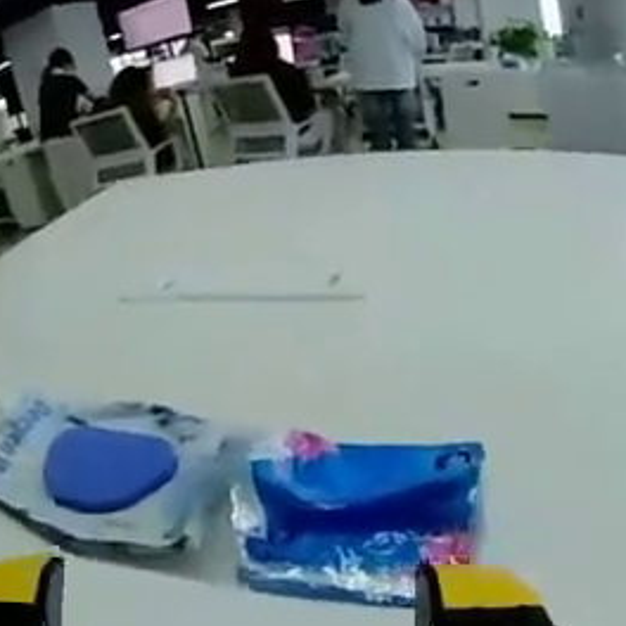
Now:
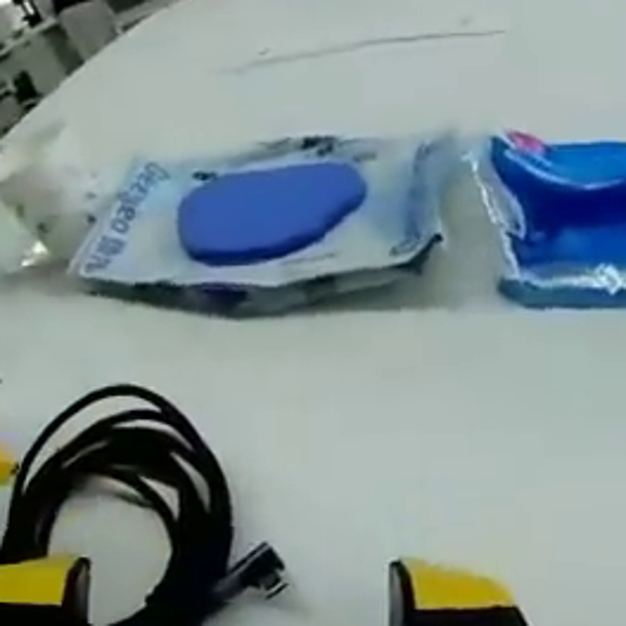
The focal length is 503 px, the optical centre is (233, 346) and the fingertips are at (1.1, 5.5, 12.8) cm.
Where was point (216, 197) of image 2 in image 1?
[75, 446]
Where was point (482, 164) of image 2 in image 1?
[247, 476]
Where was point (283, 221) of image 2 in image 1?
[111, 483]
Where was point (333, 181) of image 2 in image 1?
[155, 455]
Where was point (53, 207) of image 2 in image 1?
out of view
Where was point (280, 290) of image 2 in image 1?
[92, 543]
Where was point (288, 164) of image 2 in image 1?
[131, 429]
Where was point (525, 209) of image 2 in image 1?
[269, 517]
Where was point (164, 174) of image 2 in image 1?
[47, 411]
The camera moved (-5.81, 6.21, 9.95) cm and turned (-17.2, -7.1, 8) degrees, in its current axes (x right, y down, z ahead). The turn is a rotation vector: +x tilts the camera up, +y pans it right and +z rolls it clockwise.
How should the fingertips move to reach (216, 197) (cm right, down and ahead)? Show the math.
Same point in image 1: (75, 446)
Lens distortion: too large to triangulate
Estimated depth ≈ 27.8 cm
Right of the camera ≈ -0.9 cm
Down from the camera ≈ -8.5 cm
From the fingertips = (right, down, depth) - fingertips = (-0.9, -8.5, 27.8) - (1.1, 5.5, 12.8) = (-2.0, -14.0, 15.0) cm
Between the fingers? no
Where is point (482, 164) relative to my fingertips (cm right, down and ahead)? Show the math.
Same point in image 1: (247, 476)
Lens distortion: too large to triangulate
Estimated depth ≈ 17.7 cm
Right of the camera ≈ 10.2 cm
Down from the camera ≈ -7.4 cm
From the fingertips = (right, down, depth) - fingertips = (10.2, -7.4, 17.7) - (1.1, 5.5, 12.8) = (9.1, -12.9, 4.9) cm
Between the fingers? no
